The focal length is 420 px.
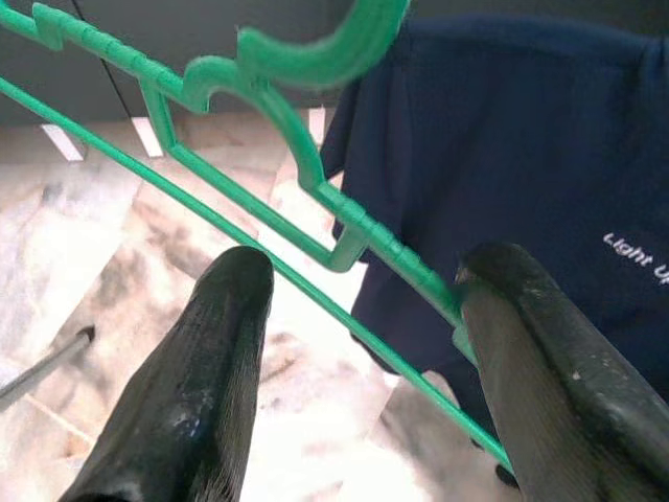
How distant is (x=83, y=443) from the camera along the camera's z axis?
0.75m

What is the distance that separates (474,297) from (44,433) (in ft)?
2.99

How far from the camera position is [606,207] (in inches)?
9.48

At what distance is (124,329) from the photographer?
0.84 m

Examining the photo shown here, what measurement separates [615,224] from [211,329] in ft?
0.85

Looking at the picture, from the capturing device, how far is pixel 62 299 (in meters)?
0.86

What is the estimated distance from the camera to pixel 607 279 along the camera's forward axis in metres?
0.27

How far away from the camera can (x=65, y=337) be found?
2.717 ft

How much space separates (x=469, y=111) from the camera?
0.26 m

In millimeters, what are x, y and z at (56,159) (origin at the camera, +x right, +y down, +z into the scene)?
(-676, -233, 1018)

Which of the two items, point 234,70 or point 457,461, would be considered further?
point 457,461

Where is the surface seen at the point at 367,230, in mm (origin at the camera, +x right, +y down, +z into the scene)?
(8, -6, 103)

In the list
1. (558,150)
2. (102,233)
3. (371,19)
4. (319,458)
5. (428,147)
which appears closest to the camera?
(371,19)

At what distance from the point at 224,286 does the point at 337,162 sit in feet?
0.97

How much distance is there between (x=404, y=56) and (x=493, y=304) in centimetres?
22.2

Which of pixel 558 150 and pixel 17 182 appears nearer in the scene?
pixel 558 150

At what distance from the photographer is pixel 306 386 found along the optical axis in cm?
81.0

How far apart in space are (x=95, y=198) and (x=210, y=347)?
1069 millimetres

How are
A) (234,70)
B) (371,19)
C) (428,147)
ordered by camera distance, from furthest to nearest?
(428,147) > (234,70) > (371,19)

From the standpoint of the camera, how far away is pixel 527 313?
70 mm

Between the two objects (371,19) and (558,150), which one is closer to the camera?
(371,19)

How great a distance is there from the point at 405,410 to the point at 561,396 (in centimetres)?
80.0

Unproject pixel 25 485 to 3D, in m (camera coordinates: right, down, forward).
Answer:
(-0.521, 0.390, 0.712)
